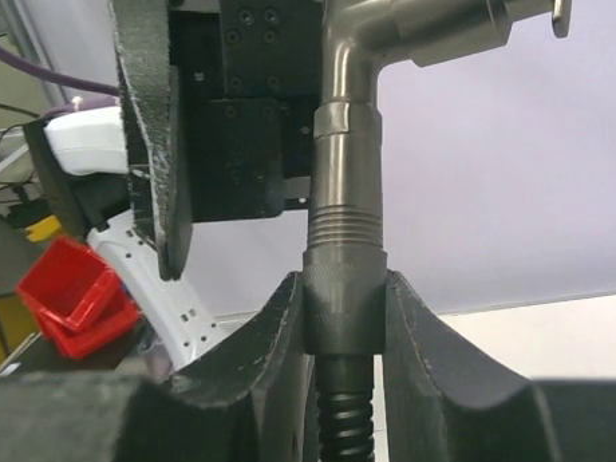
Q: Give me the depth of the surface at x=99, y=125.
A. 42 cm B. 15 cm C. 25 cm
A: A. 42 cm
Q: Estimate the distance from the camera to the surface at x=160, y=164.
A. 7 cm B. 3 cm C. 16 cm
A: C. 16 cm
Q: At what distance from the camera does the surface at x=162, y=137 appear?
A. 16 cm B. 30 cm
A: A. 16 cm
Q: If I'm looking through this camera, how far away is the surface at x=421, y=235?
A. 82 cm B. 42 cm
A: A. 82 cm
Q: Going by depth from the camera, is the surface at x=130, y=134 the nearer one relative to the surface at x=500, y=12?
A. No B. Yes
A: A. No
